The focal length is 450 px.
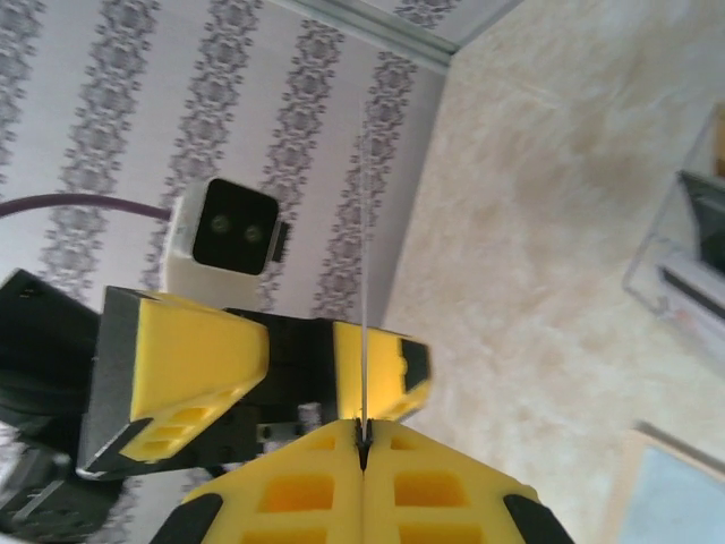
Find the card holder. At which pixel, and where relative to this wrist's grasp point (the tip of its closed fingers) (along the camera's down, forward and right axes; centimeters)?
(685, 261), offset (-4.3, 12.3, 15.8)

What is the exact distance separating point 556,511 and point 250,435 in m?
0.24

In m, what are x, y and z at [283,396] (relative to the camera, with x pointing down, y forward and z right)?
(0.060, 0.223, -0.039)

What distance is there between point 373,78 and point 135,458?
719 millimetres

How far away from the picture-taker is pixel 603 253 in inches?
12.92

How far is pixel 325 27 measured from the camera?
707mm

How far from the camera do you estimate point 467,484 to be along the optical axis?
2.60 inches

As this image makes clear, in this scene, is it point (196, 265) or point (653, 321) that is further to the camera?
point (653, 321)

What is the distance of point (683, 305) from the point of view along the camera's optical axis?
230 millimetres

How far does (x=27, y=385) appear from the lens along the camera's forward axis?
0.21 meters

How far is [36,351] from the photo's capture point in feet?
0.70

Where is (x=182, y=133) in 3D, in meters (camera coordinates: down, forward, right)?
(-0.217, 0.668, -0.271)

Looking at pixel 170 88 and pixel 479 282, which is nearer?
pixel 479 282

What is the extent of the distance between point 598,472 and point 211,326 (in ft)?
0.92

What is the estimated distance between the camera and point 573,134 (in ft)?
1.28

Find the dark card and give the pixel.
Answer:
(365, 341)

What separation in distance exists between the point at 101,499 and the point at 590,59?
49.5cm

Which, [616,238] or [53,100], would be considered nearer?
[616,238]

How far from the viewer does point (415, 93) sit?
761 mm
